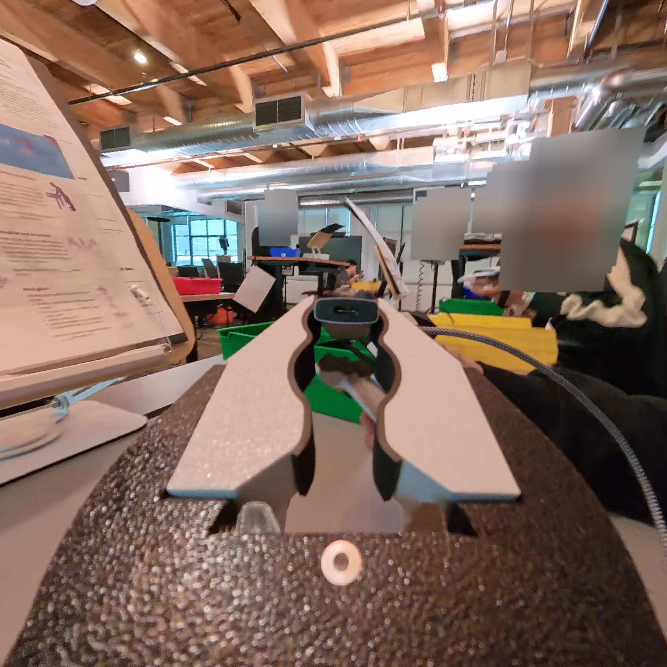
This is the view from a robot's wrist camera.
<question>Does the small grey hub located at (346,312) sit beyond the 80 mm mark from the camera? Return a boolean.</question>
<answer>true</answer>
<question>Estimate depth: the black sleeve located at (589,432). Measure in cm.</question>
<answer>approx. 27.3 cm</answer>
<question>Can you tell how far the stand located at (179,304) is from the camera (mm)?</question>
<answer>approx. 479 mm</answer>
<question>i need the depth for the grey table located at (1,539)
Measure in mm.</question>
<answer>approx. 249 mm</answer>
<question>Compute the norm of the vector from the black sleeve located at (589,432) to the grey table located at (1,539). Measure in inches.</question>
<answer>approx. 18.4 in</answer>
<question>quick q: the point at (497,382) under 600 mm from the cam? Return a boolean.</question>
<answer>true</answer>
